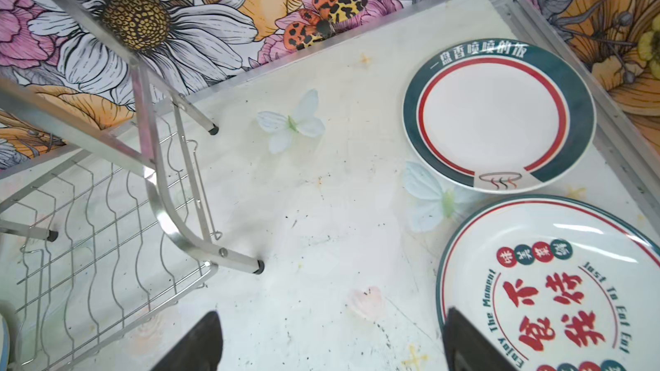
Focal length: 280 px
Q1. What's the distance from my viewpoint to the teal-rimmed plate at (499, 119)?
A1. 34.6 cm.

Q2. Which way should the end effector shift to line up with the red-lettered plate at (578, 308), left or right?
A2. Right.

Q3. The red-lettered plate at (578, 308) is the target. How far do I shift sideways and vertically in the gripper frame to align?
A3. 22.7 cm to the right / 13.8 cm down.

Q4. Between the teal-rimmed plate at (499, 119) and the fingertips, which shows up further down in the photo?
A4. The fingertips.

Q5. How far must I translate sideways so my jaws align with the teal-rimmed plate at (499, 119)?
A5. 20.5 cm to the right.

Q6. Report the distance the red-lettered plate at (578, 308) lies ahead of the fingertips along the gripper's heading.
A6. 11.4 cm.

